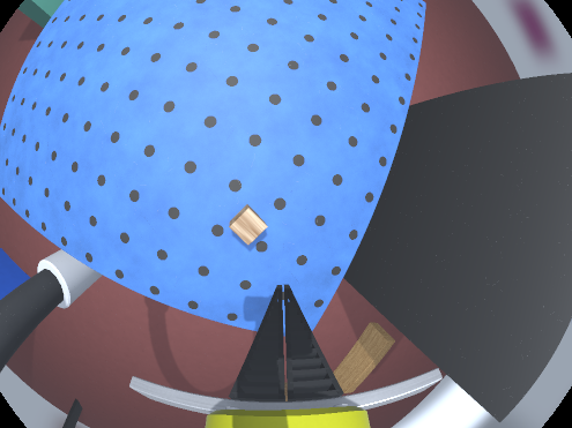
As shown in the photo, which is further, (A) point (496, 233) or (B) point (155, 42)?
(A) point (496, 233)

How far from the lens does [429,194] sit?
1.829 ft

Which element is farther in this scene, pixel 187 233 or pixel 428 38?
pixel 428 38

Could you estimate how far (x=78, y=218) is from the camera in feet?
0.62

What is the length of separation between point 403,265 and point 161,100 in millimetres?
700

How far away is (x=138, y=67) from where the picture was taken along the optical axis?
0.575 feet

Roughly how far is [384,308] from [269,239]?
20.55 inches

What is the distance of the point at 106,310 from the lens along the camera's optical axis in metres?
0.83

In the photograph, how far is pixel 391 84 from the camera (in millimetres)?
259

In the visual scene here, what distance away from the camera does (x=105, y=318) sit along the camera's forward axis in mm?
832

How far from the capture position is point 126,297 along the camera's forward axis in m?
0.85

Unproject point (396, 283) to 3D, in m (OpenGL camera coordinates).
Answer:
(0.344, -0.215, -0.562)

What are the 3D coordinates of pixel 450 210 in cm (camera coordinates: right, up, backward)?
(46.5, 0.9, -46.6)

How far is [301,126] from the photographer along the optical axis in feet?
0.79

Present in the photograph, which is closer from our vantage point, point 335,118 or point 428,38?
point 335,118

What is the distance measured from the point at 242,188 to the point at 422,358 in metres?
2.82

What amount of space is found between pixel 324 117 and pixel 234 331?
1166mm

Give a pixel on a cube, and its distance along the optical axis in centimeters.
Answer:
(247, 224), 21.9 centimeters
